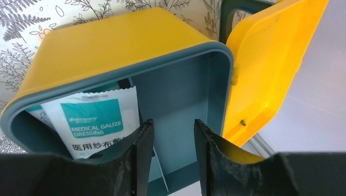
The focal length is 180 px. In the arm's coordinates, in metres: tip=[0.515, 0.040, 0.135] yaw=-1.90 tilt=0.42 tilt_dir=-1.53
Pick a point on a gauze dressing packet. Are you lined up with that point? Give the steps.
Gauze dressing packet: pixel (93, 123)
Going straight down, the gripper lands at: (163, 102)
Error right in the image ≈ -0.059 m
Error up in the image ≈ 0.018 m (as if seen from straight overhead; perspective puts the point's pixel below the landing spot)
Image right, in the arm's axes = (cos(yaw), sin(yaw)) = (cos(-1.90), sin(-1.90)) = (-0.323, -0.946)
Image up, in the arm's axes = (-sin(yaw), cos(yaw)) = (0.946, -0.323)
Move = error right * image right + error up * image up = -0.059 * (-0.323, -0.946) + 0.018 * (0.946, -0.323) = (0.036, 0.050) m
Goal = tip + move = (0.515, 0.040) + (0.036, 0.050) = (0.551, 0.090) m
Length of the move = sqrt(0.036^2 + 0.050^2) = 0.062 m
Lined up (within 0.02 m)? 0.062 >= 0.02, so no
